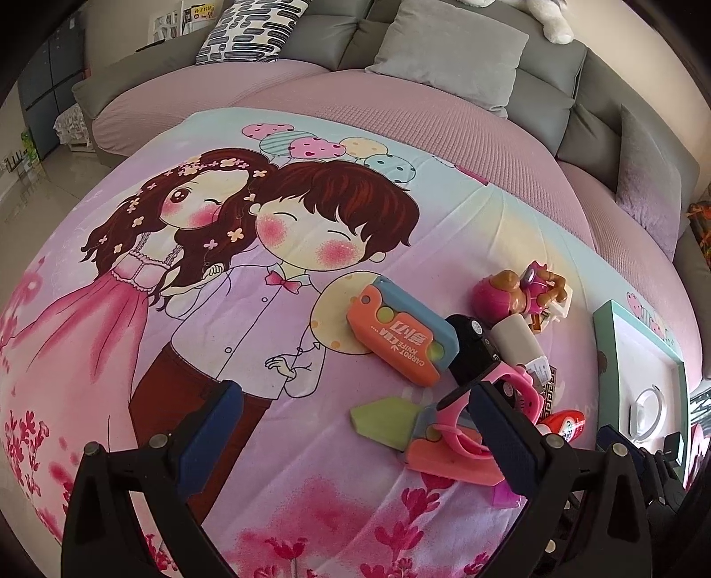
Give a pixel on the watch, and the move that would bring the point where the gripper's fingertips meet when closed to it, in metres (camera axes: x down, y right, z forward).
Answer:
[502,400], offset (0.001, 0.056, -0.042)

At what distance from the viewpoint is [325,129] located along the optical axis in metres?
0.305

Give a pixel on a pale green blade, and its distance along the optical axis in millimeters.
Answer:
[381, 420], 141 millimeters

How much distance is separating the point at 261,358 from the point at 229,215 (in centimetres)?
12.6

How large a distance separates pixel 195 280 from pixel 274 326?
71 mm

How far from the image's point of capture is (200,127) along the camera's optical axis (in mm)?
279

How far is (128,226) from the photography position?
0.183 meters

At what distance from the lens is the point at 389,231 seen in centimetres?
21.7

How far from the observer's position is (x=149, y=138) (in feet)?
1.428

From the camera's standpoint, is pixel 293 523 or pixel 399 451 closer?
pixel 293 523

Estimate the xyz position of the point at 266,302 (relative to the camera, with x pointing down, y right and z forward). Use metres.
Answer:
(-0.003, -0.059, 0.177)

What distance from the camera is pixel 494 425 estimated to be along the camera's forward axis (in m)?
0.085

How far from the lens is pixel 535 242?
25.3 cm

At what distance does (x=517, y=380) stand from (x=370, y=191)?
0.200 metres

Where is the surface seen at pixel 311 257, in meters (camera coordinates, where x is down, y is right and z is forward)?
(-0.036, -0.031, 0.198)

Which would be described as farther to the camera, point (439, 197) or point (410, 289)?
point (439, 197)

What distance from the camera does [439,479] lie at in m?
0.135

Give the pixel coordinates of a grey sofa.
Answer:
(555,71)

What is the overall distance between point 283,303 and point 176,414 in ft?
0.333

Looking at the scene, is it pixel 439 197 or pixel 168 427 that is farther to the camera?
pixel 439 197
